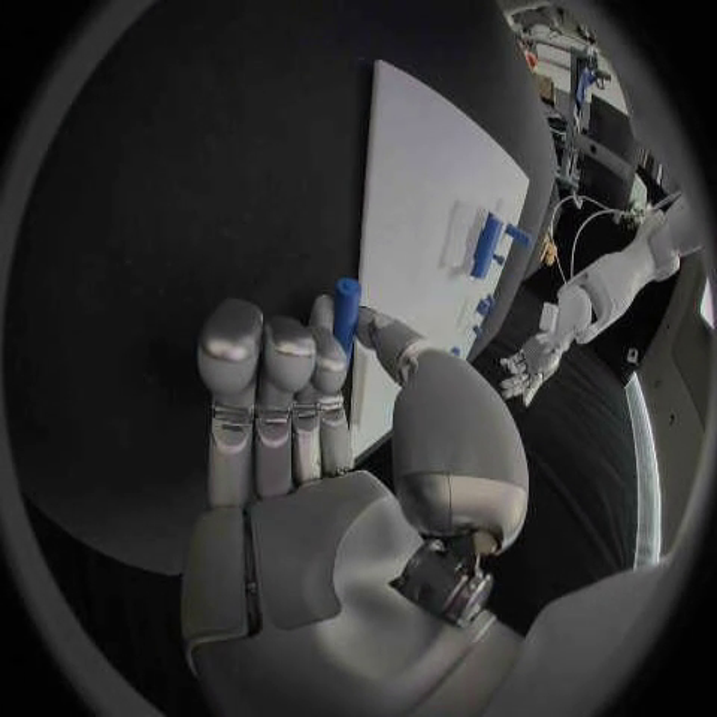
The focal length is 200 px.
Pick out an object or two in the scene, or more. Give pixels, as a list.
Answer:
- small blue plastic peg (345, 309)

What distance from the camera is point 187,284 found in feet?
0.26

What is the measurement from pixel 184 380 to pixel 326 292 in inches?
4.25

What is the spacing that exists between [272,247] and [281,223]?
0.038 feet

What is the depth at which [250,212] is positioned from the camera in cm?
8.3

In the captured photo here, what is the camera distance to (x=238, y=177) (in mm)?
70

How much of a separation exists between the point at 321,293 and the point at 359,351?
0.224ft

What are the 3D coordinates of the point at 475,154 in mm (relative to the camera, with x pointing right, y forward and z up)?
(123, 140, 164)

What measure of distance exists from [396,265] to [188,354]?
16.2 centimetres

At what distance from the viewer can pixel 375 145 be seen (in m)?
0.10

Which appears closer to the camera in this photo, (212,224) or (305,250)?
(212,224)

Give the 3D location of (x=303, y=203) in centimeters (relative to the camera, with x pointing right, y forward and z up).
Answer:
(-2.7, 9.7, 6.8)

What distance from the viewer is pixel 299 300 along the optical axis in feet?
0.42

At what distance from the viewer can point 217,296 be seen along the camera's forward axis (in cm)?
9.4

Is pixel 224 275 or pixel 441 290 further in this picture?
pixel 441 290

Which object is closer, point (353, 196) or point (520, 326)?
point (353, 196)

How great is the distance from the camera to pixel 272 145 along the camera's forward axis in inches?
2.79

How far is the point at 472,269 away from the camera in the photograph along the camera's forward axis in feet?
0.68
